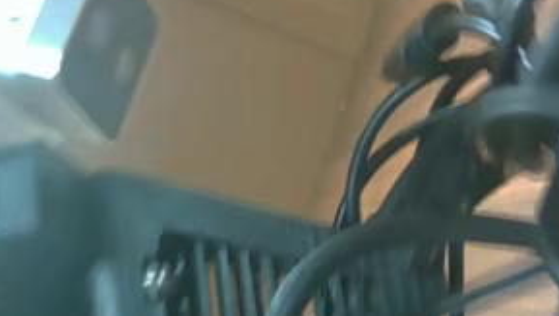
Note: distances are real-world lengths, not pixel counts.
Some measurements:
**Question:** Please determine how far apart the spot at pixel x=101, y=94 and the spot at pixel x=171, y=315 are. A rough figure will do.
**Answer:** 6 centimeters

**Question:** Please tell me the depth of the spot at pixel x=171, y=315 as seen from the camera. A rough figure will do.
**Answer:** 12 centimeters

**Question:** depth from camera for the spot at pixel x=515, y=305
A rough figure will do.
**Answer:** 36 centimeters

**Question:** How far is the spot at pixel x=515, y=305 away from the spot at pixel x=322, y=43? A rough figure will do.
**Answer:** 64 centimeters

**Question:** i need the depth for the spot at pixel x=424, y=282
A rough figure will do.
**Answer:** 13 centimeters

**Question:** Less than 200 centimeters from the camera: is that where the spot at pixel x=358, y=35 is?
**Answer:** yep

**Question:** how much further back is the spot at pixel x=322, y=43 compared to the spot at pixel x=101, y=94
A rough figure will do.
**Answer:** 79 centimeters

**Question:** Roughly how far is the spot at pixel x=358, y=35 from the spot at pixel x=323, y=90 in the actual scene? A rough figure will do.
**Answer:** 10 centimeters

